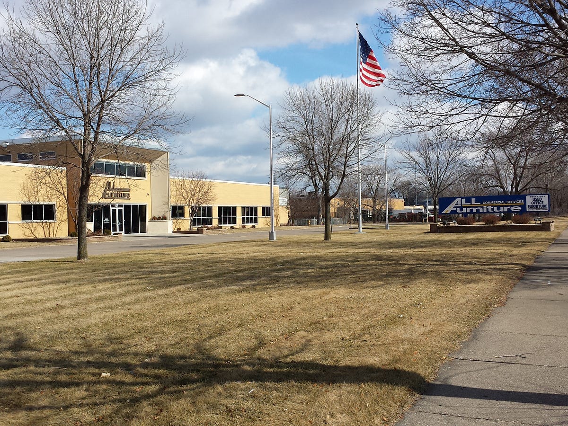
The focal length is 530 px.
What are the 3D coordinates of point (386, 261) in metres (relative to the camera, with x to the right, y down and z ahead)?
(3.19, 1.54, 16.77)

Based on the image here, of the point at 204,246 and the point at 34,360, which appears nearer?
the point at 34,360

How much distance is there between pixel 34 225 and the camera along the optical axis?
130ft

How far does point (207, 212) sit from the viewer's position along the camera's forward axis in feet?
207

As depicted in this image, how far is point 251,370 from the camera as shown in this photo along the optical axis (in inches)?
217

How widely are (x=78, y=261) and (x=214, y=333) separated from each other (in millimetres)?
12881

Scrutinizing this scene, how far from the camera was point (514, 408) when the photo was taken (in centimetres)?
460

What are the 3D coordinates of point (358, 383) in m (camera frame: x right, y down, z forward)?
(0.70, 1.63, 5.09)

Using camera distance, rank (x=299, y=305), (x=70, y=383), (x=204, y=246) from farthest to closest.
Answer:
(x=204, y=246) → (x=299, y=305) → (x=70, y=383)

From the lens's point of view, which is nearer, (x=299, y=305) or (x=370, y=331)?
(x=370, y=331)

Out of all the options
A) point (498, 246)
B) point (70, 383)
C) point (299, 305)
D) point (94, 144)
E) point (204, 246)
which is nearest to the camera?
point (70, 383)

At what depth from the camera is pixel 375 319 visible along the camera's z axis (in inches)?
316

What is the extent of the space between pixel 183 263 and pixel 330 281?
6.44 meters

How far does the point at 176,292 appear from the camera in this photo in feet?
35.5

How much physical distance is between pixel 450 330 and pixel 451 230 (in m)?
32.2

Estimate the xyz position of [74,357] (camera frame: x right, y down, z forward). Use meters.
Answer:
(-2.50, 1.72, 6.17)

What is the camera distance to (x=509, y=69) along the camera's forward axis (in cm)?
1067

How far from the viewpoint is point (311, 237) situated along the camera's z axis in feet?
118

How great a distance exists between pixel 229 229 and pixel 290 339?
53.6m

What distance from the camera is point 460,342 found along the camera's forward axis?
6.86m

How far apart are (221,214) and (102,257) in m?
45.8

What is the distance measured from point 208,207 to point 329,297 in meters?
54.3

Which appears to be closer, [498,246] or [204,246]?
[498,246]
